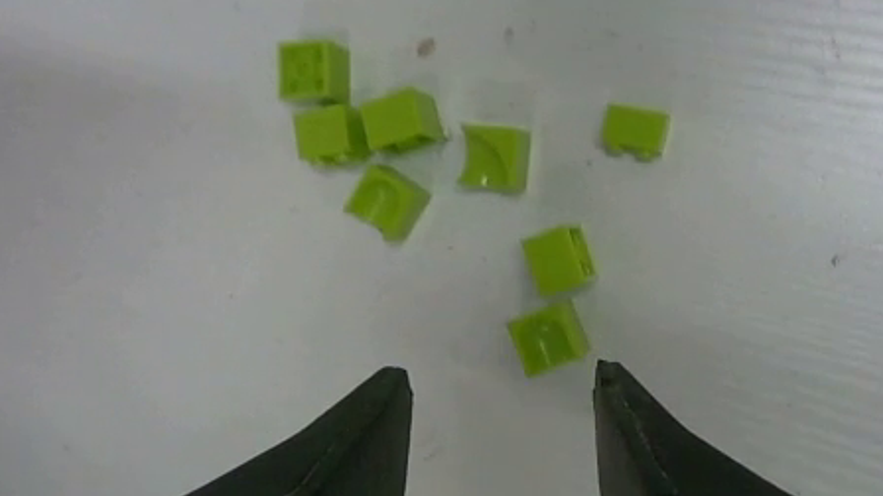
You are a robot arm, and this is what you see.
1. Which direction, left or right, is a sideways-moving arm going if it passes over the short green brick at pixel [548, 339] before the bright green brick at pixel [387, 197]?
[A] right [B] left
B
2. Turn the image a quarter turn counterclockwise. Which of the short green brick at pixel [548, 339] or the bright green brick at pixel [387, 197] would then be further left?
[A] the short green brick [B] the bright green brick
B
3. Measuring in pixels up from the bottom edge of the photo, is the short green brick at pixel [548, 339] at a lesser height than the bright green brick at pixel [387, 197]?
[A] yes [B] no
A
4. After a horizontal flip of the picture, which one should I tell a viewer is the rightmost, the bright green brick at pixel [387, 197] or the short green brick at pixel [548, 339]?
[A] the bright green brick [B] the short green brick
A
